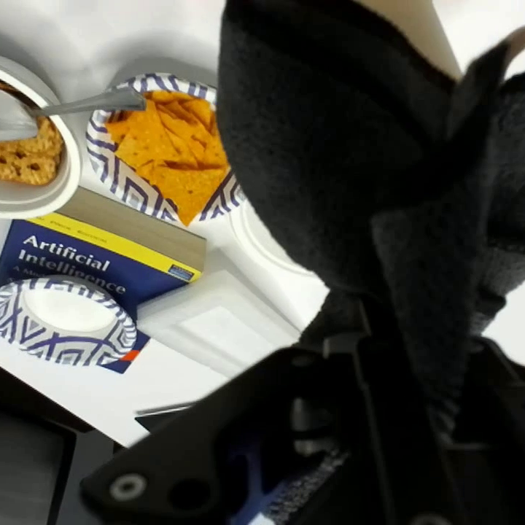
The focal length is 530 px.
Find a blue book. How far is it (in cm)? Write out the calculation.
Position in the image: (100, 243)
Edge pixels: (7, 238), (203, 268)
Apparent size = √((203 − 7)² + (268 − 238)²) = 198 px
Physical size ≈ 19.3 cm
Distance from the camera = focal length × physical size ÷ apparent size = 530 × 19.3 ÷ 198 = 51.7 cm
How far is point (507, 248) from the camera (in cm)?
13.5
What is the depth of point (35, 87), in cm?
40.2
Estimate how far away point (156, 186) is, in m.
0.51
